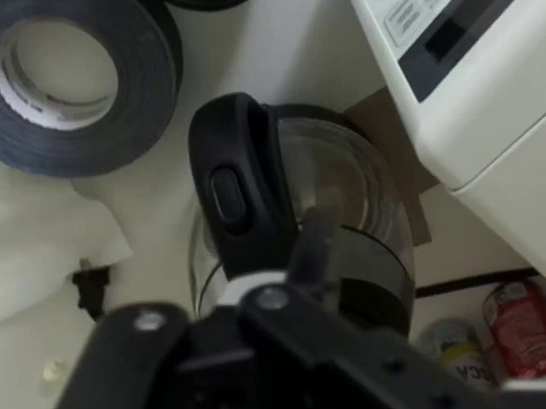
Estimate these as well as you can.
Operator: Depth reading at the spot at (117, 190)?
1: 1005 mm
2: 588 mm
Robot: 2
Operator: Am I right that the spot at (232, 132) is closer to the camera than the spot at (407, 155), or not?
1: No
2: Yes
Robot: 2
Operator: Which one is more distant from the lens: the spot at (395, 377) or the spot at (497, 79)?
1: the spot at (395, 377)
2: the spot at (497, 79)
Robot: 2
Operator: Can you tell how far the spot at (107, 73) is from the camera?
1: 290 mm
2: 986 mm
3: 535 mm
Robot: 3
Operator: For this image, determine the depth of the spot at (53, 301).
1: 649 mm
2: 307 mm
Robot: 1
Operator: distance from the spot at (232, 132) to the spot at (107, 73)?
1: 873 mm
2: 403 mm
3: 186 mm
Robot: 3
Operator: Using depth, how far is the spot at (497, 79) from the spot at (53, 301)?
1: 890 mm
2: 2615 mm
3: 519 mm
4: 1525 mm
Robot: 3
